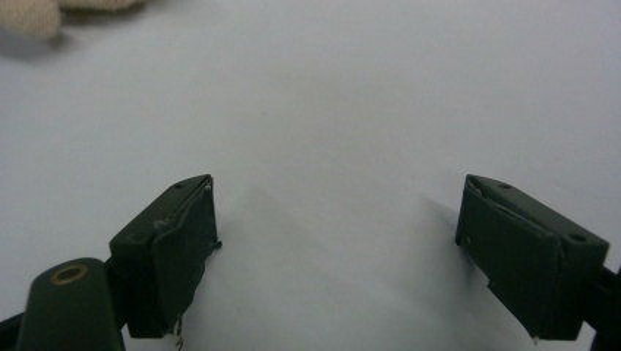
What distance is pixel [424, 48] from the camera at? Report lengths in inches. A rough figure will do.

About 6 inches.

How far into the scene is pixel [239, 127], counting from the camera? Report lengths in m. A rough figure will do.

About 0.13 metres.

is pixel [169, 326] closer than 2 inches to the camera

No.

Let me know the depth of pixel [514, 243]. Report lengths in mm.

About 68 millimetres.

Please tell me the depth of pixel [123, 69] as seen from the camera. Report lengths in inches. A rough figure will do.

About 6 inches.

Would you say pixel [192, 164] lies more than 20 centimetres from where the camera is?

No.

